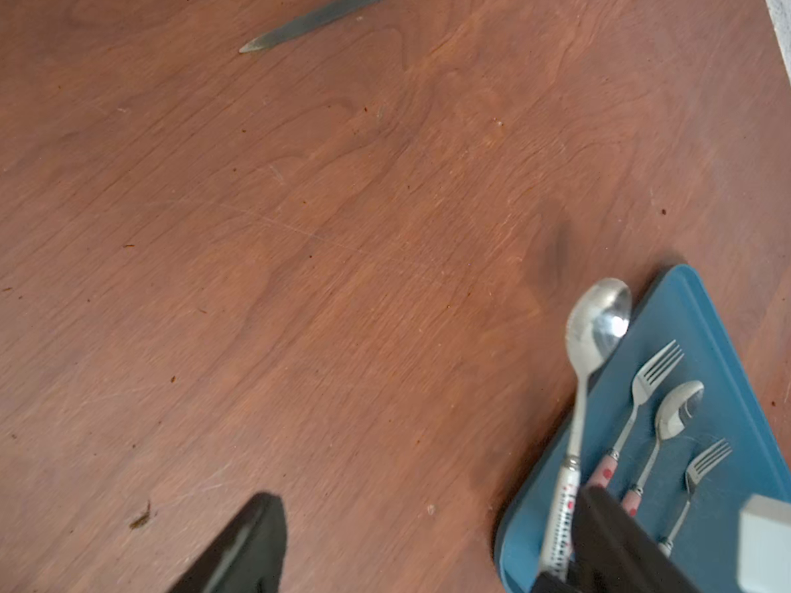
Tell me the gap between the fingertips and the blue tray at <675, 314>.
roughly 351 mm
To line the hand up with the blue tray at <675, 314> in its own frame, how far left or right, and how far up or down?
Shift 205 mm to the right and 132 mm down.
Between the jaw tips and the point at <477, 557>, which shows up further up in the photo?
The jaw tips are further up in the photo.
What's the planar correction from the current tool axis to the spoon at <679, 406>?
The in-plane displacement from the gripper axis to the spoon at <679, 406> amounts to 195 mm to the right and 178 mm down.
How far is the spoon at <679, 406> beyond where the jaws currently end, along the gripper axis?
Close to 201 mm.
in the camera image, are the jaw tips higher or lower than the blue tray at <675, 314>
In the camera image, the jaw tips appear lower than the blue tray at <675, 314>.
